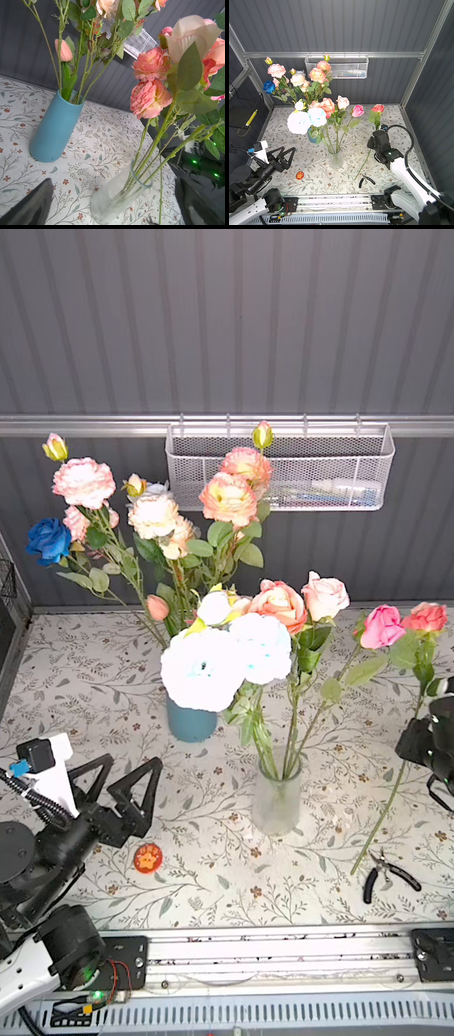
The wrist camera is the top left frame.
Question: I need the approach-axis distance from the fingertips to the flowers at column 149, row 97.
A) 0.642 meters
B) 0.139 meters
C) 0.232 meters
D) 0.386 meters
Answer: B)

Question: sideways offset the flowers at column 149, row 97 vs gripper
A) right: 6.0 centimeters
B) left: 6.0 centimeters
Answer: A)

